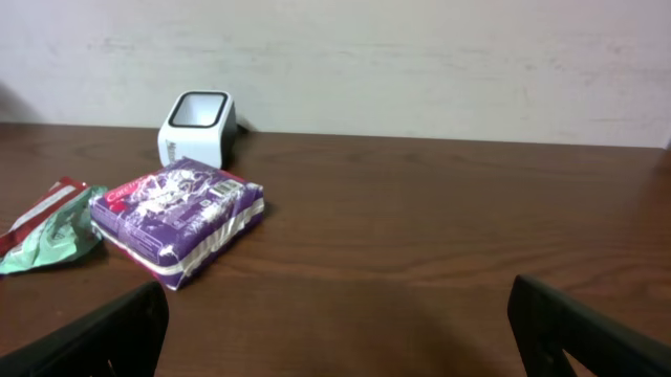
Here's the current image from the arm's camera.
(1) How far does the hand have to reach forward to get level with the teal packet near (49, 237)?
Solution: Roughly 18.4 cm.
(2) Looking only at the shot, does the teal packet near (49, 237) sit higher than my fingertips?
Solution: Yes.
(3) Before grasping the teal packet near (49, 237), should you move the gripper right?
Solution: No.
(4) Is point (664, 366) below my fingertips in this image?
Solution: Yes.
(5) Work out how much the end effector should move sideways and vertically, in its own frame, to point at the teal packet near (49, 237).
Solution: 25.7 cm left, then 9.6 cm down.
